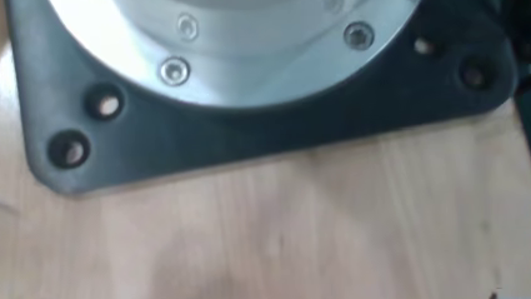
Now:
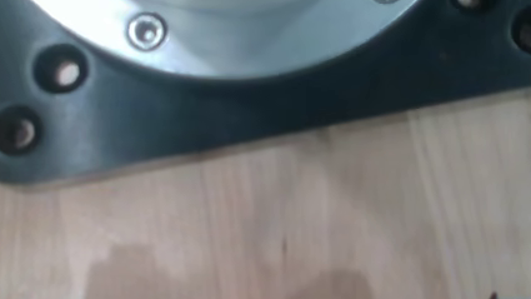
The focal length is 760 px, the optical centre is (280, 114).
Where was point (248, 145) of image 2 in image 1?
[252, 162]
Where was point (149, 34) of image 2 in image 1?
[176, 73]
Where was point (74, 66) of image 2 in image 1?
[114, 100]
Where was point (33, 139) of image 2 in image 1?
[81, 157]
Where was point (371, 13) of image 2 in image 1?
[348, 57]
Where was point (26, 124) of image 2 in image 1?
[76, 145]
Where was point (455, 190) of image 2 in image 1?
[416, 197]
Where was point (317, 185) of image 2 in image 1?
[308, 193]
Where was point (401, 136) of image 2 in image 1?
[374, 155]
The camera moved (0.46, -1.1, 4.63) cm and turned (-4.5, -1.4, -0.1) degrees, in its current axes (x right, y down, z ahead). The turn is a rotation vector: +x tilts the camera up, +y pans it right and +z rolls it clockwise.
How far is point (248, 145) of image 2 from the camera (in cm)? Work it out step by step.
Match in image 1: (252, 162)
Lens distortion: small
Corrected for the turn = (252, 162) rotated by (4.5, 1.4, 0.1) degrees = (271, 102)
Shift in y = 102 - 145 = -43 px
Pixels from centre = 102 - 114 = -12 px
Depth = (focal length * move down - pixels from centre * move ahead) / shift = (760 * (-1.1) - (-12) * 4.63) / (-43) = (-836 - (-55.56)) / (-43) = -780.44 / (-43) = 18.1 cm
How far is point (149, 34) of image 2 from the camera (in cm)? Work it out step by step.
Match in image 1: (176, 73)
Lens distortion: small
Corrected for the turn = (176, 73) rotated by (4.5, 1.4, 0.1) degrees = (194, 13)
Shift in x = 194 - 149 = 45 px
Pixels from centre = 194 - 280 = -86 px
Depth = (focal length * move right - pixels from centre * move ahead) / shift = (760 * 0.46 - (-86) * 4.63) / 45 = (349.6 - (-398.18)) / 45 = 747.78 / 45 = 16.6 cm
